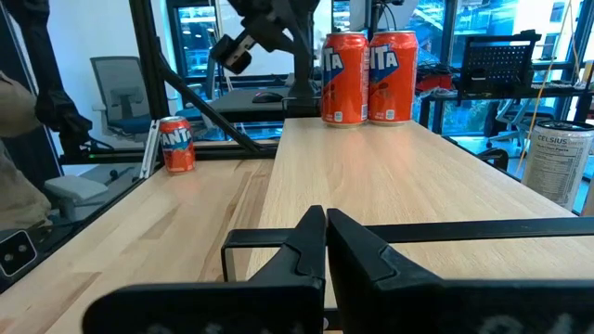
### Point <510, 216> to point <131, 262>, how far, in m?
0.416 metres

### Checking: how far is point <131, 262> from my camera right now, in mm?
387 millimetres

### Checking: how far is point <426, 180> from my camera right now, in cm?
24.3 centimetres

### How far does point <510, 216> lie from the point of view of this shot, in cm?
18.6 centimetres

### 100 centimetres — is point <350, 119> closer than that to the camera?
yes

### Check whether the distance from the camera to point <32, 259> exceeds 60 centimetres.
no

